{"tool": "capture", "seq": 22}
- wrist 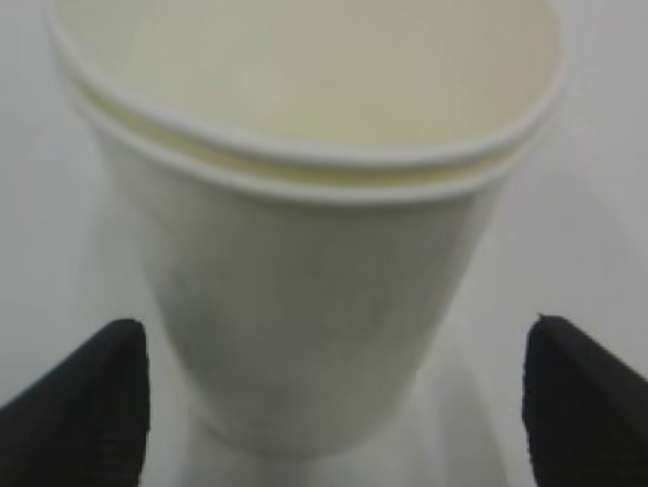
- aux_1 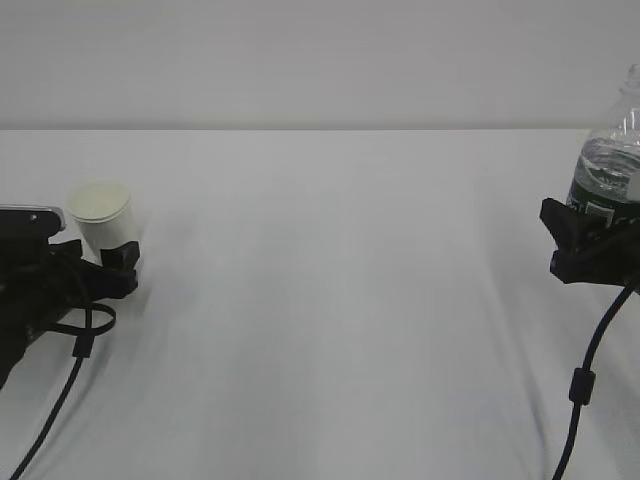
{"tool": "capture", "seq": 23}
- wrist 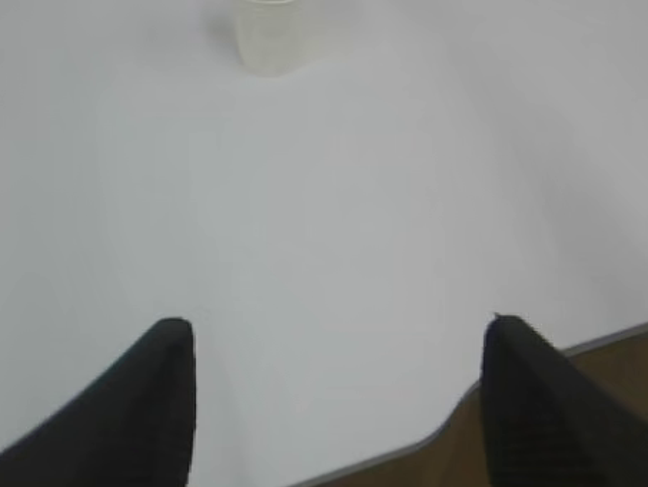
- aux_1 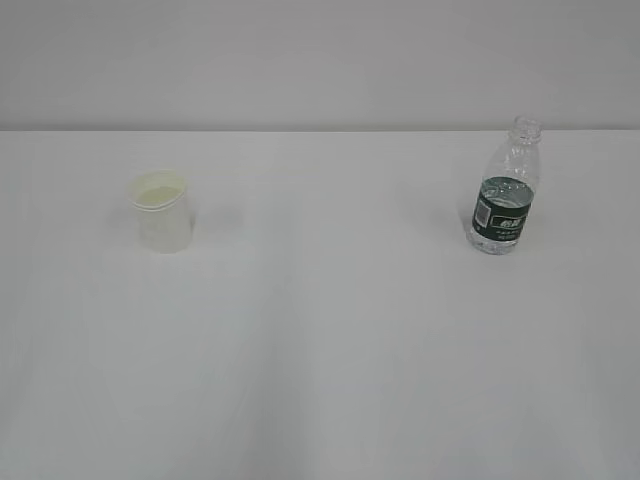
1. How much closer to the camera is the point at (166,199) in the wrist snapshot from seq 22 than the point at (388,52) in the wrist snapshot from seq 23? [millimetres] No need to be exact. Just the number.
480
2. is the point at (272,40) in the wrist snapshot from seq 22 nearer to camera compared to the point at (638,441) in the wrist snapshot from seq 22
Nope
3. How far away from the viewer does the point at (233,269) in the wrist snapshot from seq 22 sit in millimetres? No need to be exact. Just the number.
97
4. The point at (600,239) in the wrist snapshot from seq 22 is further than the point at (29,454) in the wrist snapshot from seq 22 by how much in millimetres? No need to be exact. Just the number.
113
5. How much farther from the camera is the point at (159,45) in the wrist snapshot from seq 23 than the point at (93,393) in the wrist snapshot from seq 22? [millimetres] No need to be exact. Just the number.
477
